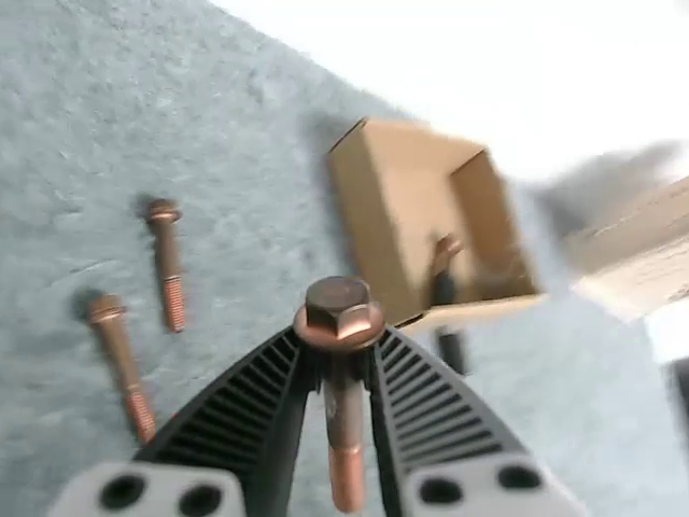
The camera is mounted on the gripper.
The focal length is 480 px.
depth of the copper bolt at <337, 324>
[centimeters] Format: JSON
Answer: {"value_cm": 11.1}
I need the actual distance from the copper bolt at <337, 324> to the spot at pixel <327, 218>, not the on-screen one. [centimeters] Format: JSON
Answer: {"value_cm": 28.2}
What's the depth of the spot at pixel <608, 73> in this frame, in centimeters? Format: JSON
Answer: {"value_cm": 47.2}
